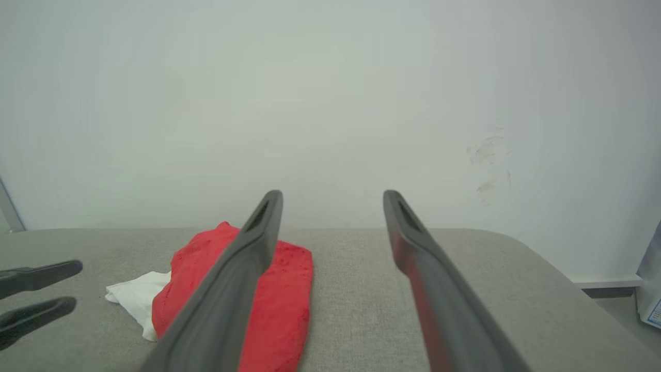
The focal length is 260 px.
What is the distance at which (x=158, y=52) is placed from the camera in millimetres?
563

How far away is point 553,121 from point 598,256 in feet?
1.44

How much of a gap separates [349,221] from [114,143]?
64.7cm

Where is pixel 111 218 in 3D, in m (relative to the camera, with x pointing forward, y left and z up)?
(0.707, 0.630, -0.101)

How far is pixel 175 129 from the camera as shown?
0.61 m

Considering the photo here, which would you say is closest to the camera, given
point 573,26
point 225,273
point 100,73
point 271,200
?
point 225,273

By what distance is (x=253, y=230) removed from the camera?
0.287 ft

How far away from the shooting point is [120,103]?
1.975ft

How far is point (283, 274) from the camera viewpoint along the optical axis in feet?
1.00

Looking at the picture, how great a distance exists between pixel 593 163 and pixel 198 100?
3.210 feet

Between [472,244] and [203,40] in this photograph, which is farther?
[203,40]

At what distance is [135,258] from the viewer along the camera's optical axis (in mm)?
389

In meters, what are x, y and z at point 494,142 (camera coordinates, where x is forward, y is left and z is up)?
(0.590, -0.395, 0.099)

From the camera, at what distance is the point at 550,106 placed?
1.835 ft

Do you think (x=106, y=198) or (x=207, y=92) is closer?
(x=207, y=92)

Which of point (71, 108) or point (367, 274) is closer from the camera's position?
point (367, 274)

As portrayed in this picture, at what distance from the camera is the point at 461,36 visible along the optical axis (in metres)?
0.53

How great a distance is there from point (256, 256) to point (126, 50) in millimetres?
738

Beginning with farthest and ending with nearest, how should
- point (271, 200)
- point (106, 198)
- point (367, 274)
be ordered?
point (106, 198), point (367, 274), point (271, 200)

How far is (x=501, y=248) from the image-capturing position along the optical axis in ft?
1.37

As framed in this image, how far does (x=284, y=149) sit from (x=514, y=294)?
1.682 feet

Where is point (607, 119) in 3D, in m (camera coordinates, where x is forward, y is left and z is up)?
(0.560, -0.660, 0.154)

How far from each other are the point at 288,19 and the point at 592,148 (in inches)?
30.63
